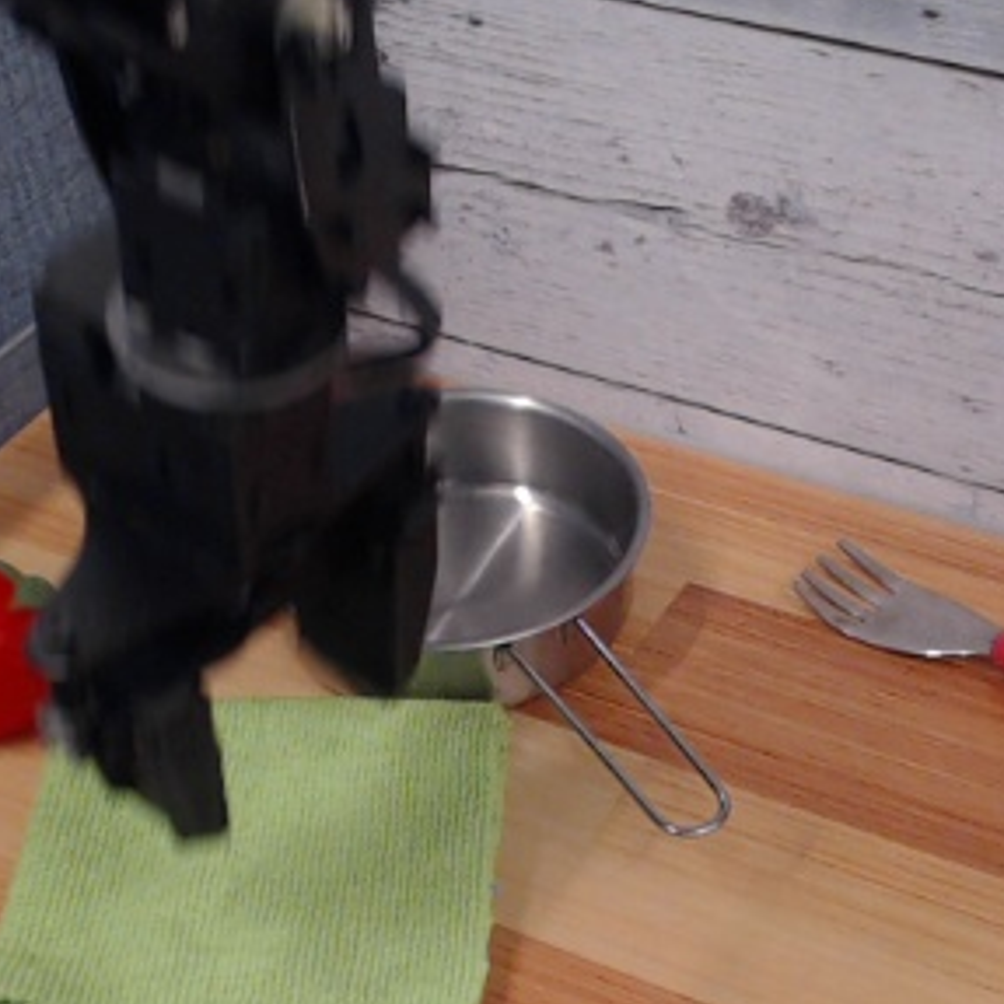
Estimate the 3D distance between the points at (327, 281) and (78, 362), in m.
0.058
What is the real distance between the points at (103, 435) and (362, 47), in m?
0.097
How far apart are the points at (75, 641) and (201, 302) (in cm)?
6.6
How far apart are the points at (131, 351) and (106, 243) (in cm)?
3.2
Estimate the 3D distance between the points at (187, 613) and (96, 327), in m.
0.052
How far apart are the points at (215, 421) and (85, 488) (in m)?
0.055
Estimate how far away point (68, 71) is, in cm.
32.3
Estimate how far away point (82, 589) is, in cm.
37.9
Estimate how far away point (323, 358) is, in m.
0.356
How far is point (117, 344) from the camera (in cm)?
35.4
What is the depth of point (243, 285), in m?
0.335
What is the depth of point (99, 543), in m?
0.387
